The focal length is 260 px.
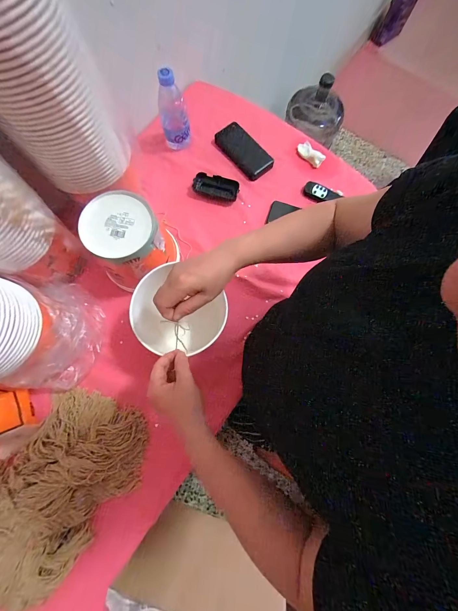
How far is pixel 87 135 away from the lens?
386mm

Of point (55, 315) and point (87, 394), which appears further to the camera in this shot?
point (87, 394)

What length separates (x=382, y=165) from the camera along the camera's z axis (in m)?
1.50

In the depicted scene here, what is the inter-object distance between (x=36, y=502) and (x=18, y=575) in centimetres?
9.5

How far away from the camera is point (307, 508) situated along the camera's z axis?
0.30 meters

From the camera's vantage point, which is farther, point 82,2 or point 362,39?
point 362,39

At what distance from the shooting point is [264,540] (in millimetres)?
292

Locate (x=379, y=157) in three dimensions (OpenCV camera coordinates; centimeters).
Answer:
(89.2, -87.7, 152.7)

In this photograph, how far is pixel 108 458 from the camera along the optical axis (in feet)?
1.48

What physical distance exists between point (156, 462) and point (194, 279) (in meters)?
0.40

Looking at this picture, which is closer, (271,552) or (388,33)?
(271,552)

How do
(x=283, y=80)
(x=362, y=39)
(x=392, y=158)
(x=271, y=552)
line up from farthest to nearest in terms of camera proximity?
(x=362, y=39), (x=392, y=158), (x=283, y=80), (x=271, y=552)

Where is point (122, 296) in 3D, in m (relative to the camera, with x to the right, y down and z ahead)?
(-0.242, -0.020, 0.585)

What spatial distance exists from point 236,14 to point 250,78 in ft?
1.29

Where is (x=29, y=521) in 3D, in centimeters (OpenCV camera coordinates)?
(-30.6, 33.2, 39.5)

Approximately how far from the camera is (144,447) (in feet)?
1.61

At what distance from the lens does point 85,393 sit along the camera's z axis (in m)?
0.51

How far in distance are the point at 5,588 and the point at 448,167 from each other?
206.4cm

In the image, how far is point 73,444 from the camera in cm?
44.9

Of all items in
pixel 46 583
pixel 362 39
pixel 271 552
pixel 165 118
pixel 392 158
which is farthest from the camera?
pixel 362 39

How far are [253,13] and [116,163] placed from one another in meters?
0.60

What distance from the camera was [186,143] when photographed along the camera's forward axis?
0.65 m

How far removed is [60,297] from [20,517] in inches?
14.47
